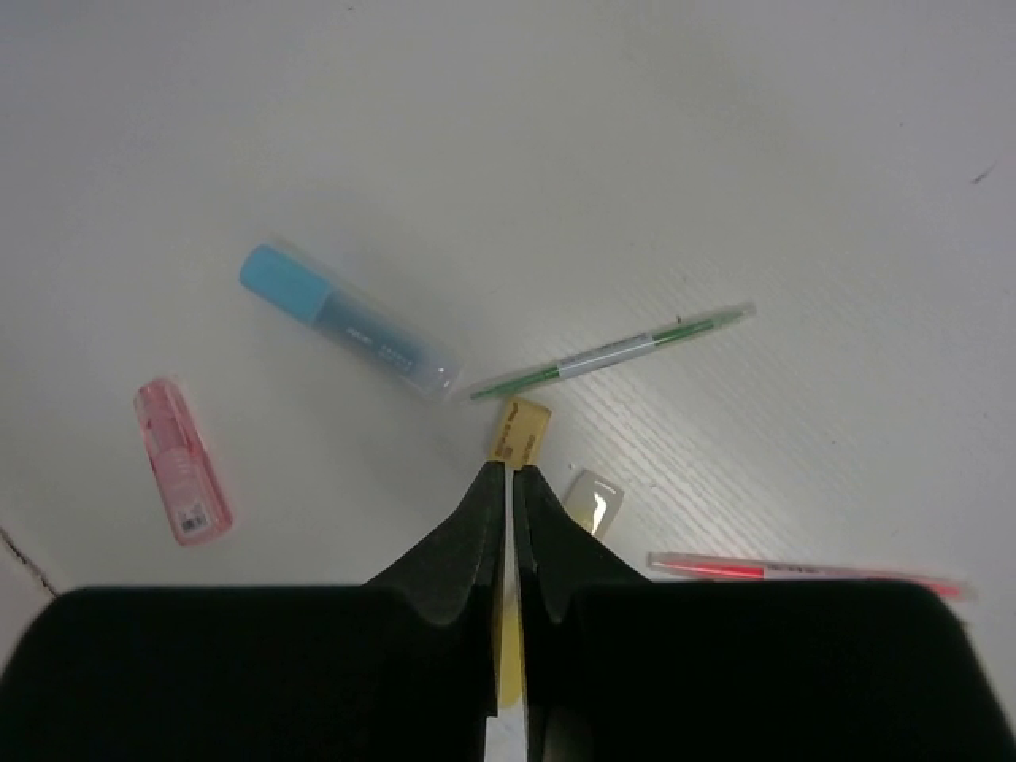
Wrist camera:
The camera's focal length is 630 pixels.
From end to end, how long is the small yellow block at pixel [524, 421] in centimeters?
3.2
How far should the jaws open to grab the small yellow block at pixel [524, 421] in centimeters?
2.1
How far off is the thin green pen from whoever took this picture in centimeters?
30.6
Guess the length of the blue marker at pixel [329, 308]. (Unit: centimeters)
11.7
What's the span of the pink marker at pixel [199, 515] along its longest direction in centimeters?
8.6
